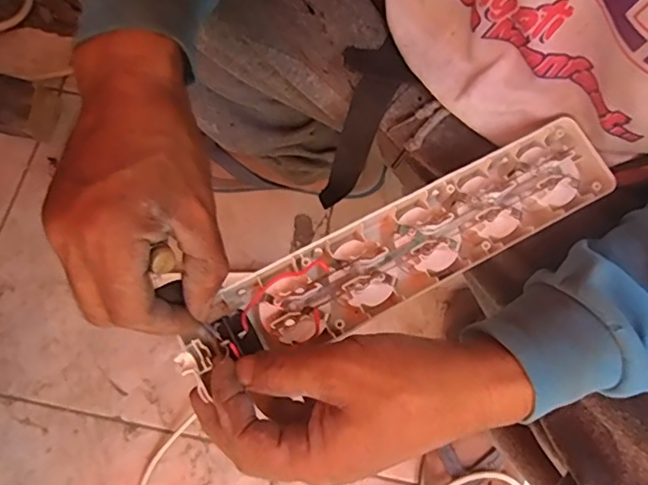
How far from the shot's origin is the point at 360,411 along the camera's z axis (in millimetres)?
246

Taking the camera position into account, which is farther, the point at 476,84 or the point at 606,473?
the point at 476,84

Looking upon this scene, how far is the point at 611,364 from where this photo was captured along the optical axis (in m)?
0.257

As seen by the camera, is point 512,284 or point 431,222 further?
point 512,284

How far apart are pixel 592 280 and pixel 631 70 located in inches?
4.28

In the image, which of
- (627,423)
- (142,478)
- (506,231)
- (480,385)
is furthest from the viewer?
(142,478)

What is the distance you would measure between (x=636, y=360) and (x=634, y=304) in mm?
26

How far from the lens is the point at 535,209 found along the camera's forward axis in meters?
0.351

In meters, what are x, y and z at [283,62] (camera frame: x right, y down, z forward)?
(-0.031, -0.138, 0.425)

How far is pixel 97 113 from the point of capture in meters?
0.255

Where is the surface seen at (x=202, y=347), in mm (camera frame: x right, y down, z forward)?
(-66, 57, 302)

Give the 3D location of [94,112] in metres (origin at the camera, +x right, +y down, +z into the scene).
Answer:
(-0.106, -0.060, 0.256)

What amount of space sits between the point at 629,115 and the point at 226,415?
269 millimetres

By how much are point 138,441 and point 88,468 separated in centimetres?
5.9

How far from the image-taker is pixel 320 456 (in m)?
0.247

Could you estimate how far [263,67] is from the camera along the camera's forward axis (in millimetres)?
451

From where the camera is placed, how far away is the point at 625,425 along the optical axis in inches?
11.07

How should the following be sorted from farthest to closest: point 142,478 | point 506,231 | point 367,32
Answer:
point 142,478 > point 367,32 > point 506,231

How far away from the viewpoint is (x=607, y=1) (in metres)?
0.272

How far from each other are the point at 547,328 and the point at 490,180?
0.368 ft

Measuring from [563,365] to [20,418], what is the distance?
0.600 m

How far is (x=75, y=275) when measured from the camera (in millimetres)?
252

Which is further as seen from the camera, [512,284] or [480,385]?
[512,284]
